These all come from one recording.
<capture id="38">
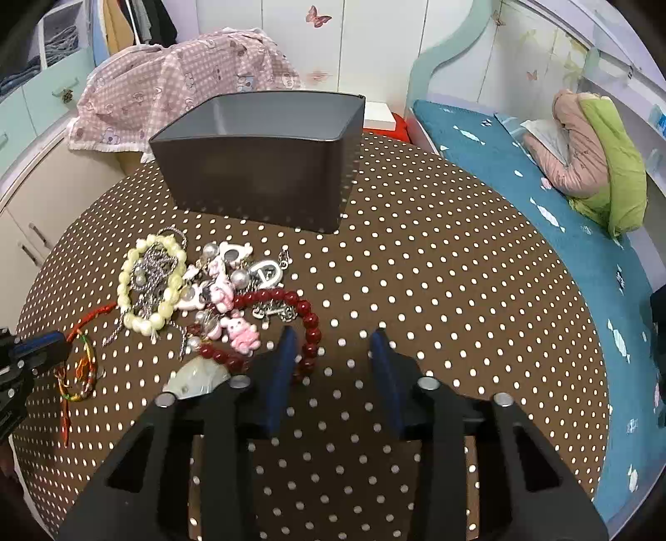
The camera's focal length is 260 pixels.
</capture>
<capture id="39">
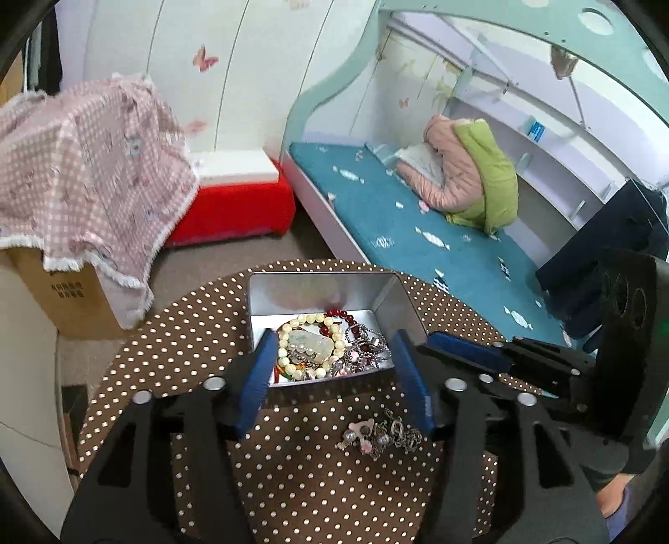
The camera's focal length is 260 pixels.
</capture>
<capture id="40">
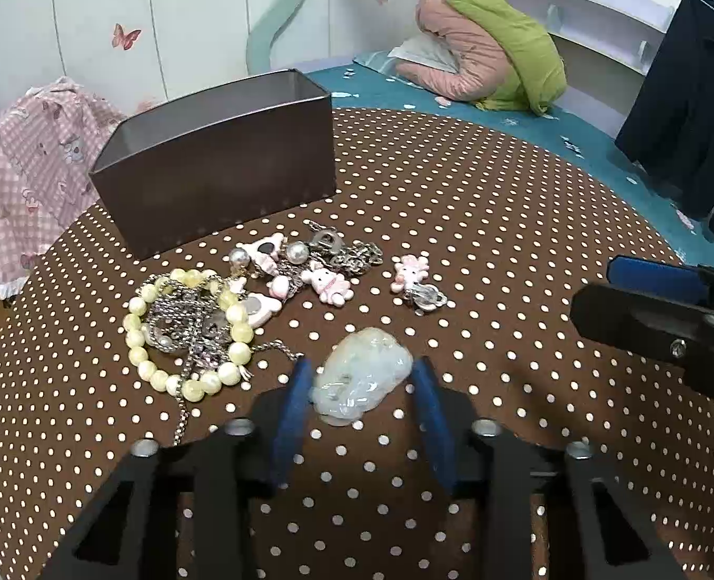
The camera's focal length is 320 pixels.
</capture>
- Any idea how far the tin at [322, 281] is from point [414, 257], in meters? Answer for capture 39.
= 0.731
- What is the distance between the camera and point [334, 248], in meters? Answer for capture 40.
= 0.167
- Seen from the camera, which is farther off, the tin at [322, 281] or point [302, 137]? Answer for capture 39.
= point [302, 137]
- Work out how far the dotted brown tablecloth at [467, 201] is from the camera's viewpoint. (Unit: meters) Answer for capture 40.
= 0.201
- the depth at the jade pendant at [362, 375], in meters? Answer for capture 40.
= 0.121
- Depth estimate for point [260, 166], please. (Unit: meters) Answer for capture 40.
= 0.167
